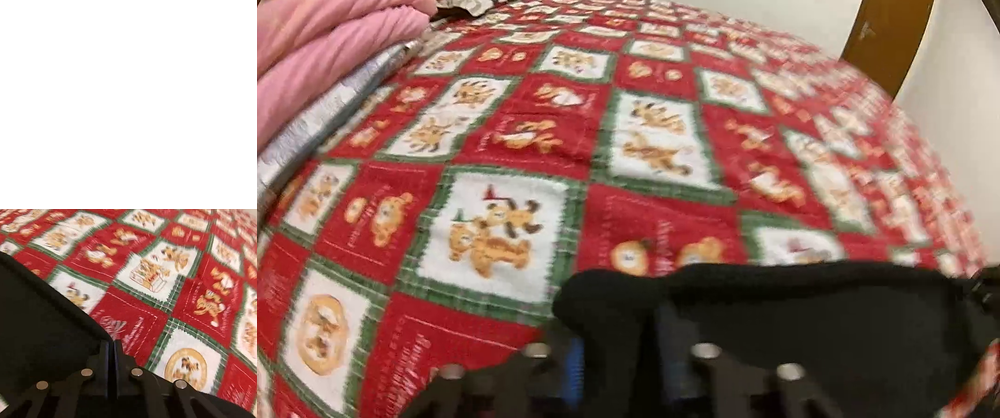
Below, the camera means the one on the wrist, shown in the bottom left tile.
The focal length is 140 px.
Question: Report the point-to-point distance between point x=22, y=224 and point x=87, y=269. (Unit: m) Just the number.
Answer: 0.259

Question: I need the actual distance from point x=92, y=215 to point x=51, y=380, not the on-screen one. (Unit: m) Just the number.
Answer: 0.309

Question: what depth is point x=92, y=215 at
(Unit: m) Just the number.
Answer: 0.249

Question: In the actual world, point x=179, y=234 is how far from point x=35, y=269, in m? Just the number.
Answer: 0.274

